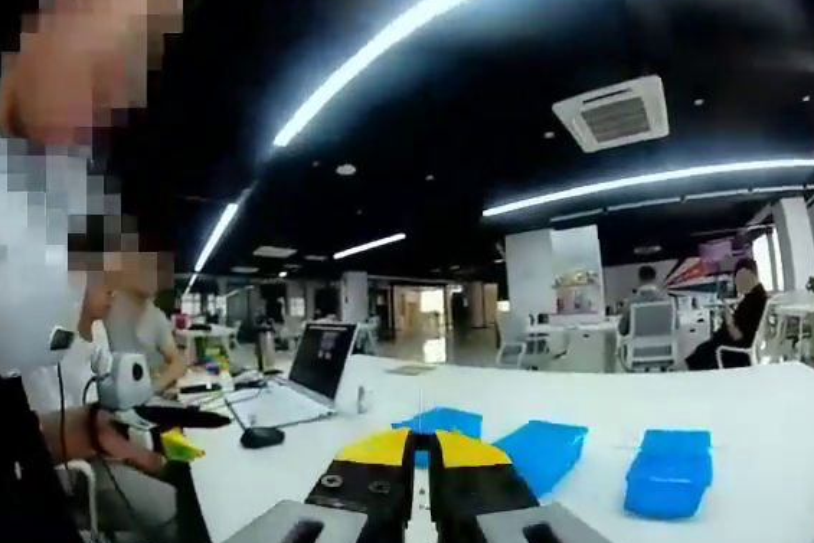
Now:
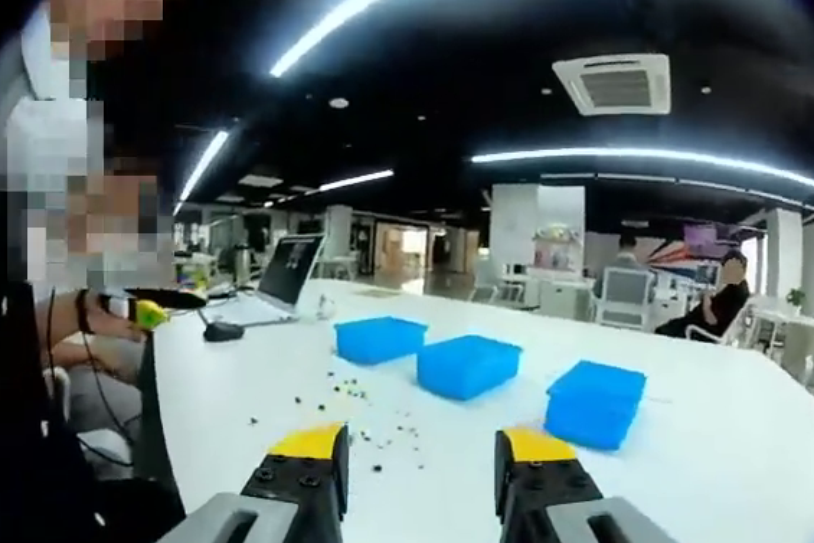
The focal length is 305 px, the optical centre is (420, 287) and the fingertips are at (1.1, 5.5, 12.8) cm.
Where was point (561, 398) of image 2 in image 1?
[639, 482]
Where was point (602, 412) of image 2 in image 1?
[680, 488]
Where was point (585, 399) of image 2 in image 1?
[662, 478]
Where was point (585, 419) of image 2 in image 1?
[664, 499]
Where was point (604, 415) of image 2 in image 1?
[681, 490]
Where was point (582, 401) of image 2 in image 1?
[659, 480]
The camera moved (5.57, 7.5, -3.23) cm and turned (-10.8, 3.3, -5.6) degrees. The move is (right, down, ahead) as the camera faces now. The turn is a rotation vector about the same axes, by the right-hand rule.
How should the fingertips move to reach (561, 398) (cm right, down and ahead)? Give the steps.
Match in image 1: (639, 482)
Lens distortion: too large to triangulate
Depth ≈ 32.3 cm
Right of the camera ≈ 17.0 cm
Down from the camera ≈ 13.4 cm
From the fingertips = (right, down, depth) - fingertips = (17.0, 13.4, 32.3) - (1.1, 5.5, 12.8) = (15.9, 7.9, 19.5) cm
Between the fingers? no
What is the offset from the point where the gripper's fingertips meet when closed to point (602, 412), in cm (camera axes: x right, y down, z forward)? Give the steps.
Match in image 1: (680, 488)
Lens distortion: too large to triangulate
Depth ≈ 28.1 cm
Right of the camera ≈ 20.9 cm
Down from the camera ≈ 14.3 cm
From the fingertips = (right, down, depth) - fingertips = (20.9, 14.3, 28.1) - (1.1, 5.5, 12.8) = (19.8, 8.8, 15.3) cm
Between the fingers? no
